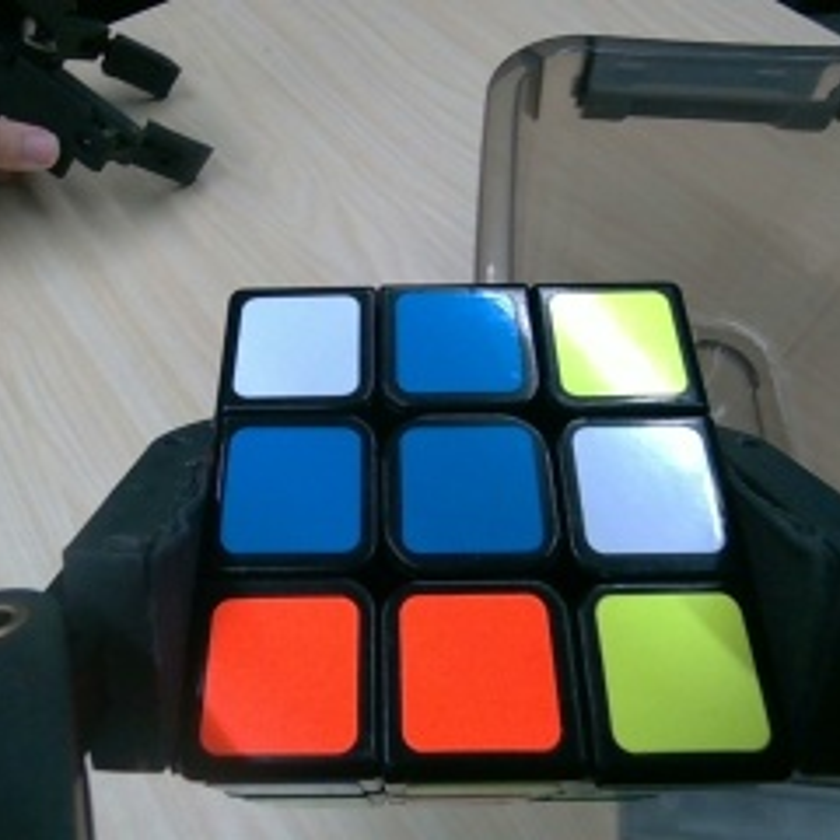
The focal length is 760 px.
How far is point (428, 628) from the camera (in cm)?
7.7
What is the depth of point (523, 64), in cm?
26.4
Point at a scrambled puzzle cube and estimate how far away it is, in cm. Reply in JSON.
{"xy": [470, 526], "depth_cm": 8.3}
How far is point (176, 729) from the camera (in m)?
0.073
